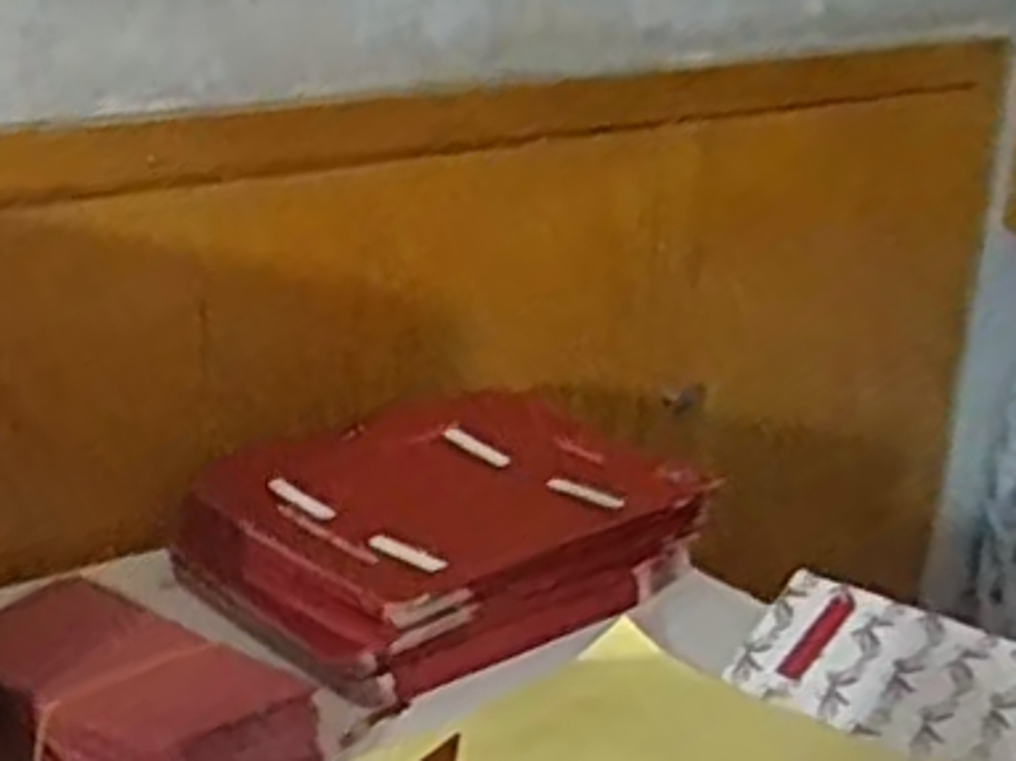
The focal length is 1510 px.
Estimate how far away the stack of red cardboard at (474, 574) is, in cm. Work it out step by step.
Opposite edges: (220, 609), (700, 474)
Real size ≈ 30.1 cm
Apparent size = sqrt((700 - 220)^2 + (609 - 474)^2) = 499 px
Depth = focal length * real size / apparent size = 1510 * 30.1 / 499 = 91.1 cm
